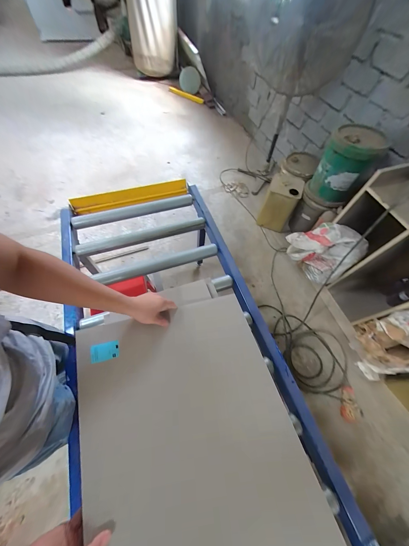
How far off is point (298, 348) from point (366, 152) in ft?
4.003

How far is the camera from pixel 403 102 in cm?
115.0

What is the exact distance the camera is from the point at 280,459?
500mm

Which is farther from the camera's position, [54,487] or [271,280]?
[271,280]

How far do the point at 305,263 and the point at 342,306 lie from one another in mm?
435

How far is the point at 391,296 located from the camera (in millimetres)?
1283

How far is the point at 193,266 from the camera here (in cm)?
147.9

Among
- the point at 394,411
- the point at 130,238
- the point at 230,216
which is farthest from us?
the point at 230,216

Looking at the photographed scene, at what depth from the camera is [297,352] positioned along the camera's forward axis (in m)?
1.255

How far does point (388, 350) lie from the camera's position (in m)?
1.006

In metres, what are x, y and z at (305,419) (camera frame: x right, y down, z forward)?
(0.315, 0.460, 0.623)

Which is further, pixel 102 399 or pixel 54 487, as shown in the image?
pixel 54 487

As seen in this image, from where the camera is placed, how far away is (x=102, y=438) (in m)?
0.394

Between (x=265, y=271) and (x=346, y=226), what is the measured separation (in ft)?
1.899

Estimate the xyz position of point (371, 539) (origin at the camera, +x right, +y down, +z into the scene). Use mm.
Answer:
(421, 672, 502)

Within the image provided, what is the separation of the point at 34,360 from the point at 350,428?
1.450 m

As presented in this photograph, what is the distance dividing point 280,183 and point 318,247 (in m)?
0.611

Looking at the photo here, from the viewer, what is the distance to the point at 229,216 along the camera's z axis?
1.843m

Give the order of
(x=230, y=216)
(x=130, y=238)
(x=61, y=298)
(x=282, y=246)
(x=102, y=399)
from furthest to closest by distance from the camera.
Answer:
(x=230, y=216) → (x=282, y=246) → (x=130, y=238) → (x=102, y=399) → (x=61, y=298)

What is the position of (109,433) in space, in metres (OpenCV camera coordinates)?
(-0.192, 0.323, 0.401)

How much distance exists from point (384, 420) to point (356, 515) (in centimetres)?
83.6

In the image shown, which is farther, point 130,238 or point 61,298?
point 130,238

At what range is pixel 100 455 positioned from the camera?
1.237 feet
